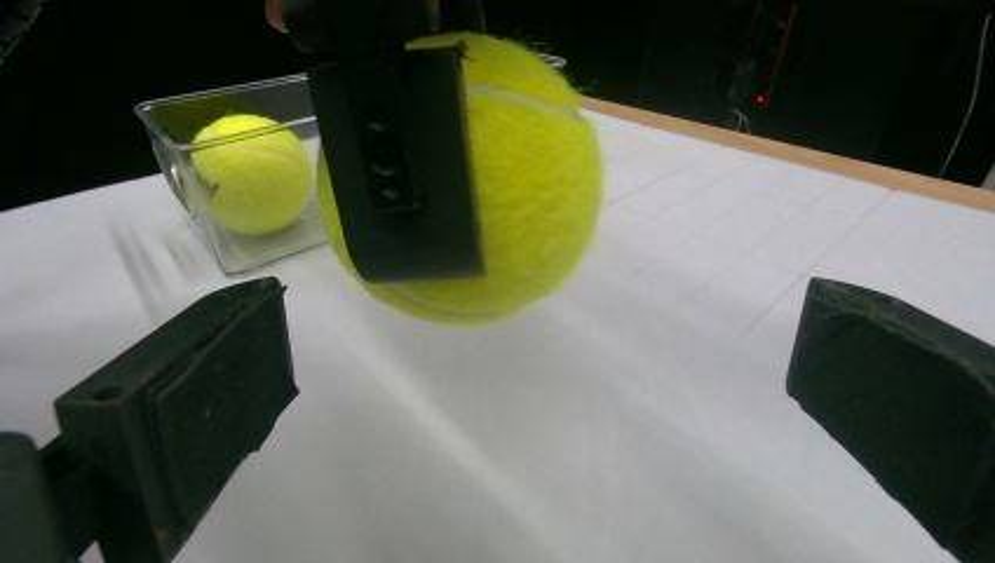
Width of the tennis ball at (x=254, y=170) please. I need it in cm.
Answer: 4.9 centimeters
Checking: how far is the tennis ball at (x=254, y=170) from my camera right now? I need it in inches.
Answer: 9.7 inches
